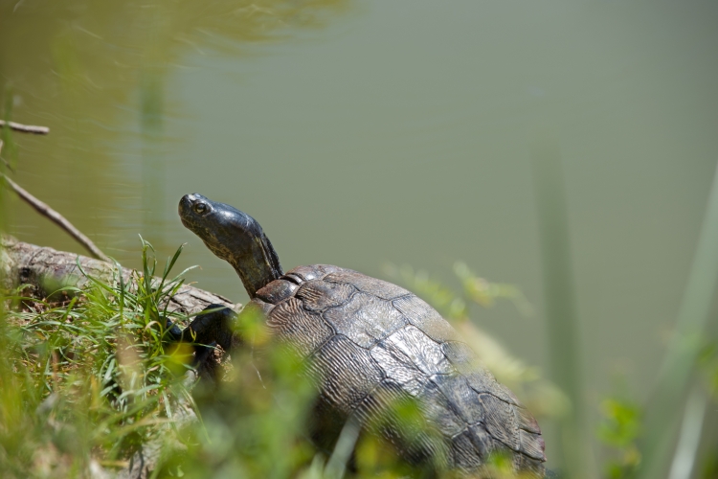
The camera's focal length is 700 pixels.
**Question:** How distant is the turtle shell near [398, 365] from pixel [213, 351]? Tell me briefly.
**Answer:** It's about 11.7 centimeters.

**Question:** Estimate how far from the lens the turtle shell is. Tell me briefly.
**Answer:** Depth: 33.5 centimeters.

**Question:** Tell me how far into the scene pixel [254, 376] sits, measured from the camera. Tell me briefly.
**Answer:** Roughly 34.4 centimeters from the viewpoint.

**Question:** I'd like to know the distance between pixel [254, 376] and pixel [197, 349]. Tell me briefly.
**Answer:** approx 5.9 centimeters

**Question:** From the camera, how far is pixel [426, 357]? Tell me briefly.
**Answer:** Somewhere near 34.1 centimeters.

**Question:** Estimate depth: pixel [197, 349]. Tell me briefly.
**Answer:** Looks like 38.8 centimeters.

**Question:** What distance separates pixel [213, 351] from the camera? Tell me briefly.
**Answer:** 39.4 centimeters.

